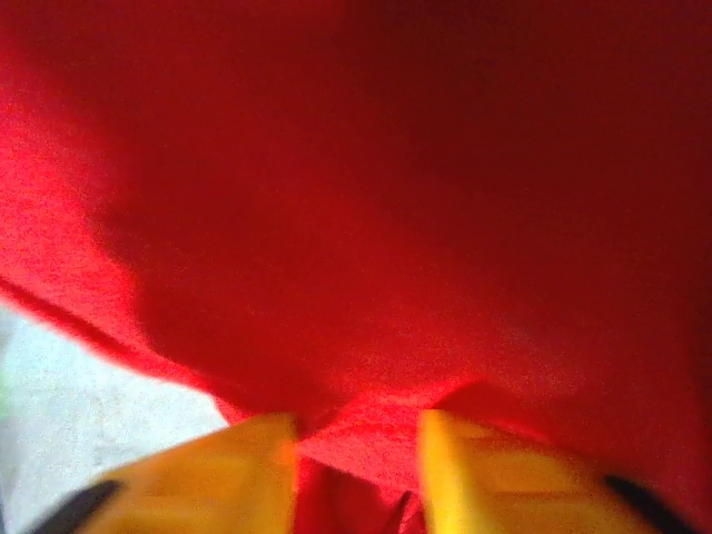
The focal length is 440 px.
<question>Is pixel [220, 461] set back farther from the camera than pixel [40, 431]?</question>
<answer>no</answer>
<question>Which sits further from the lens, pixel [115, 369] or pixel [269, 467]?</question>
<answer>Pixel [115, 369] is further.</answer>
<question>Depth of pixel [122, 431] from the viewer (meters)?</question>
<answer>The camera is 0.244 m from pixel [122, 431].</answer>
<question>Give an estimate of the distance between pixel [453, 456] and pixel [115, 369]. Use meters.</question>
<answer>It comes to 0.253 m.</answer>
